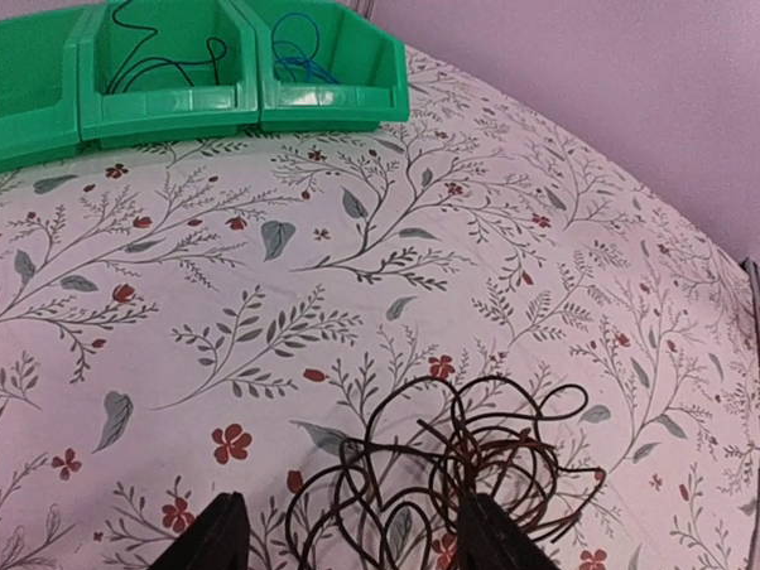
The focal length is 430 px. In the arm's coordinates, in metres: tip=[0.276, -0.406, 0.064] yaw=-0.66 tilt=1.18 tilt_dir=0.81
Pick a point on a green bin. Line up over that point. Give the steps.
Green bin: at (365, 59)
Going straight down, the gripper lands at: (315, 548)
Error right in the image ~ 0.014 m
Error up in the image ~ 0.359 m
Image right, in the arm's axes = (cos(yaw), sin(yaw)) = (cos(-0.66), sin(-0.66)) = (0.790, -0.613)
Image up, in the arm's axes = (-sin(yaw), cos(yaw)) = (0.613, 0.790)
Move = error right * image right + error up * image up = 0.014 * (0.790, -0.613) + 0.359 * (0.613, 0.790) = (0.231, 0.275) m
New position = tip + move = (0.276, -0.406) + (0.231, 0.275) = (0.507, -0.131) m
Distance to move = sqrt(0.231**2 + 0.275**2) = 0.359 m
Already lined up (within 0.02 m)? 0.359 >= 0.02, so no
